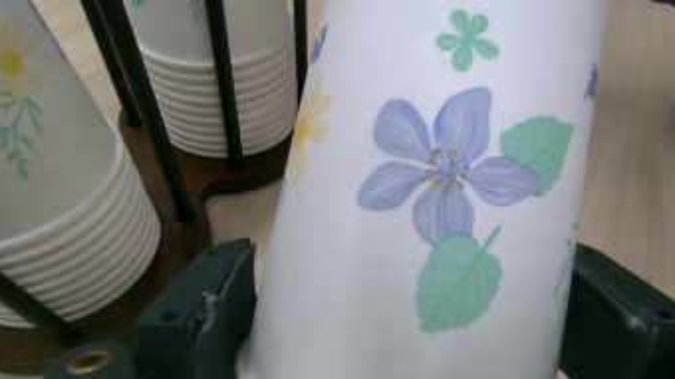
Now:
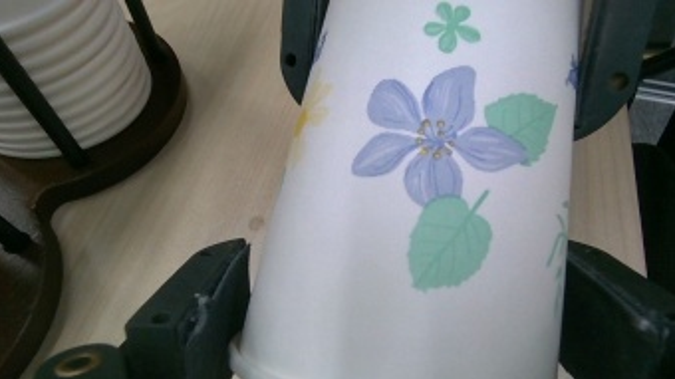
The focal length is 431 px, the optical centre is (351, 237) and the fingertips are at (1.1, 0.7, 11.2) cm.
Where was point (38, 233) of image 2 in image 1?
[200, 211]
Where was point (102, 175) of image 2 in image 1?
[249, 179]
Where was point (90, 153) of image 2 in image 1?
[246, 160]
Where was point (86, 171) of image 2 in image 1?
[241, 173]
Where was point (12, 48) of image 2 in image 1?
[235, 75]
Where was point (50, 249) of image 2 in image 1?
[206, 226]
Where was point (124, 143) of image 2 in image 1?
[272, 158]
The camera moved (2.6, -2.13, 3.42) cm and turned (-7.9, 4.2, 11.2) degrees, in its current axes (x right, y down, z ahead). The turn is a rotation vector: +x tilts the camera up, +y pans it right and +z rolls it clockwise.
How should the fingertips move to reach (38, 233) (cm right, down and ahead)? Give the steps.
Same point in image 1: (200, 211)
Lens distortion: small
With the camera's turn undone = (200, 211) rotated by (7.9, -4.2, -11.2) degrees = (153, 184)
Shift in x = 153 - 38 = 115 px
Pixels from centre = 153 - 351 = -198 px
Depth = (focal length * move right - pixels from centre * move ahead) / shift = (431 * 2.6 - (-198) * 3.42) / 115 = (1120.6 - (-677.16)) / 115 = 1797.76 / 115 = 15.6 cm
Right of the camera = (x - centre x) * depth / focal length = (38 - 351) * 15.6 / 431 = -11.3 cm
Down from the camera = (y - centre y) * depth / focal length = (233 - 237) * 15.6 / 431 = -0.1 cm
Offset = (right, down, depth) - fingertips = (-11.3, -0.1, 15.6) - (1.1, 0.7, 11.2) = (-12.4, -0.8, 4.4) cm
Would the fingertips close on that exact spot? no
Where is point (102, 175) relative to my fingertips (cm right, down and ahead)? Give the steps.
Same point in image 1: (249, 179)
Lens distortion: small
With the camera's turn undone = (249, 179) rotated by (7.9, -4.2, -11.2) degrees = (196, 141)
Shift in x = 196 - 102 = 94 px
Pixels from centre = 196 - 351 = -155 px
Depth = (focal length * move right - pixels from centre * move ahead) / shift = (431 * 2.6 - (-155) * 3.42) / 94 = (1120.6 - (-530.1)) / 94 = 1650.7 / 94 = 17.6 cm
Right of the camera = (x - centre x) * depth / focal length = (102 - 351) * 17.6 / 431 = -10.2 cm
Down from the camera = (y - centre y) * depth / focal length = (175 - 237) * 17.6 / 431 = -2.5 cm
Offset = (right, down, depth) - fingertips = (-10.2, -2.5, 17.6) - (1.1, 0.7, 11.2) = (-11.3, -3.2, 6.4) cm
Would the fingertips close on that exact spot? no
